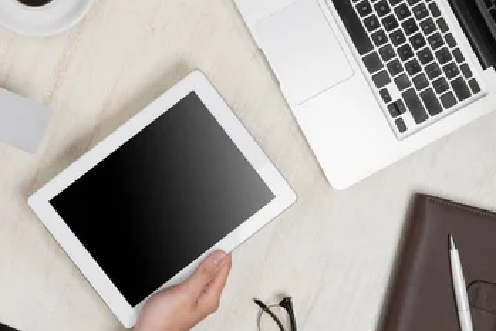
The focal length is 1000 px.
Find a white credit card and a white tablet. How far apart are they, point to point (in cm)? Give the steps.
White credit card: pixel (10, 117), depth ≈ 109.5 cm
White tablet: pixel (162, 196), depth ≈ 111.5 cm
Gap across the image ≈ 18.8 cm
Depth gap = 111.5 - 109.5 = 2.0 cm
Distance = sqrt(gap across the image^2 + depth gap^2) = sqrt(18.8^2 + 2.0^2) = 18.9 cm
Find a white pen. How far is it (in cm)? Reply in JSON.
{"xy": [462, 300], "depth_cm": 113.8}
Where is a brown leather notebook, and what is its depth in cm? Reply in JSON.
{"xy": [435, 294], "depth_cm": 114.5}
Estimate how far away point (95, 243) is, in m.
1.110
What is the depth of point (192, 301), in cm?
110.3
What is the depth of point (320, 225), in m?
1.164
